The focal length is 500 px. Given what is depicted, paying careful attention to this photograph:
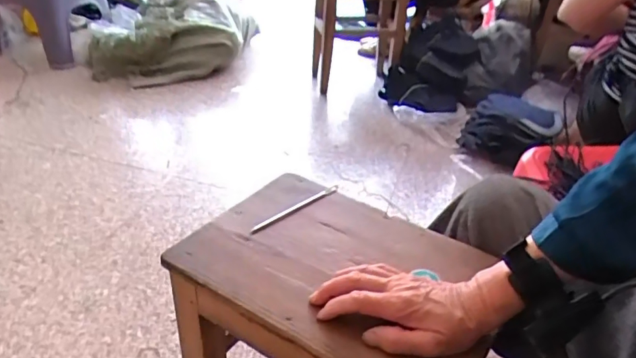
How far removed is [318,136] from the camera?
5.602 feet

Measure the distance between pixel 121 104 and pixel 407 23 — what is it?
3.882 feet

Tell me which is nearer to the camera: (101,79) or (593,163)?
(593,163)

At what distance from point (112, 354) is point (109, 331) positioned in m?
0.06

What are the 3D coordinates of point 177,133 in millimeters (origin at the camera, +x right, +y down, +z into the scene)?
(-514, -167, 1828)

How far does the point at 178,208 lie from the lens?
1.34 metres

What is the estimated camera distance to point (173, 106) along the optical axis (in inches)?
82.26

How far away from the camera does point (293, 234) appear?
22.82 inches

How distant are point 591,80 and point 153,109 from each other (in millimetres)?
1574

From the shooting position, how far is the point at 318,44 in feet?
6.57

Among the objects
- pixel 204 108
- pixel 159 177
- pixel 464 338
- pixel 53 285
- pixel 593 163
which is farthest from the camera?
pixel 204 108

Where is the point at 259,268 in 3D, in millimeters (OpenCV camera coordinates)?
(-62, 94, 525)

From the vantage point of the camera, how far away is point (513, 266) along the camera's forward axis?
440mm

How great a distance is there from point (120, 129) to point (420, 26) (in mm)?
1241

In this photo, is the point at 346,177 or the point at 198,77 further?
the point at 198,77

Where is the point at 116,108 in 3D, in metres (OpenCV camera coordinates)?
(-0.801, -0.281, 1.996)

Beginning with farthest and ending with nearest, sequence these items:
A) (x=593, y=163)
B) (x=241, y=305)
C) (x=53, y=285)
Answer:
(x=53, y=285) → (x=593, y=163) → (x=241, y=305)

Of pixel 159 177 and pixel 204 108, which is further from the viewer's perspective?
pixel 204 108

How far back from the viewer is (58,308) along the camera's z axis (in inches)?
40.04

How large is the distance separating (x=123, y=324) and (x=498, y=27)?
5.535 feet

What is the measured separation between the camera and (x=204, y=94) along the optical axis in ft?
7.15

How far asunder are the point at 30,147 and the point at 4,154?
0.08 m

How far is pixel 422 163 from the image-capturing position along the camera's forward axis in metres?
1.52
